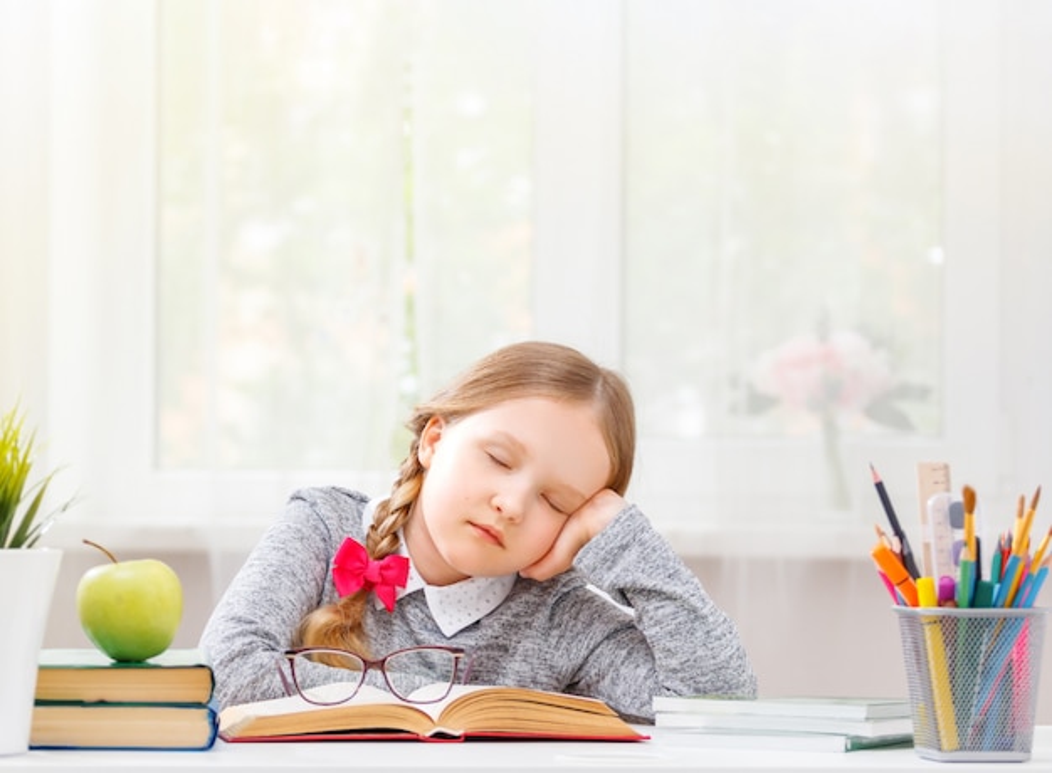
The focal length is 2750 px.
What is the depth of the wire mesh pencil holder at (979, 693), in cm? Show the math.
Edge pixels: (970, 609), (970, 762)
Physical size parallel to the image plane ≈ 10.5 cm
Size in pixels = 762 − 609 = 153 px
Depth = focal length × physical size / size in pixels = 2750 × 10.5 / 153 = 188.7 cm
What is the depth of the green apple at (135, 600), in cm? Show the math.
Edge pixels: (84, 538), (164, 652)
Physical size parallel to the image plane ≈ 9.8 cm
Size in pixels = √((164 − 84)² + (652 − 538)²) = 139 px
Depth = focal length × physical size / size in pixels = 2750 × 9.8 / 139 = 193.9 cm
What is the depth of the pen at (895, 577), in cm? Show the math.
Edge pixels: (876, 543), (917, 606)
Physical size parallel to the image plane ≈ 5.4 cm
Size in pixels = √((917 − 876)² + (606 − 543)²) = 75 px
Depth = focal length × physical size / size in pixels = 2750 × 5.4 / 75 = 198.0 cm
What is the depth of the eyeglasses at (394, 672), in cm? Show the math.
Edge pixels: (289, 676), (463, 674)
Physical size parallel to the image plane ≈ 13.8 cm
Size in pixels = √((463 − 289)² + (676 − 674)²) = 174 px
Depth = focal length × physical size / size in pixels = 2750 × 13.8 / 174 = 218.1 cm
